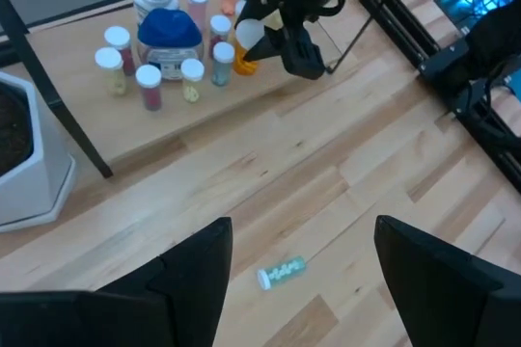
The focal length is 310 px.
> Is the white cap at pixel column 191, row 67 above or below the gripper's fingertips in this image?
above
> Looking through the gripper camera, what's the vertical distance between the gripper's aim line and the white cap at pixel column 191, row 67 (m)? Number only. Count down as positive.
-0.051
